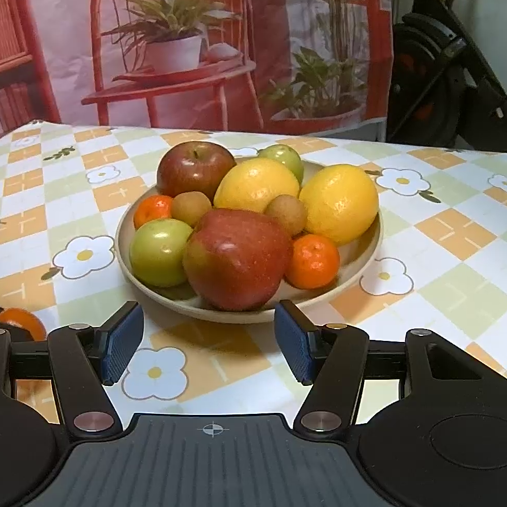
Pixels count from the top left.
Tap the red apple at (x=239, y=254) on its side nearest the orange at (x=316, y=261). Does it scoot left or right as the camera sees it?
left

If this photo were rotated 90 degrees counterclockwise, would the orange at (x=316, y=261) be above or below the red apple?
above

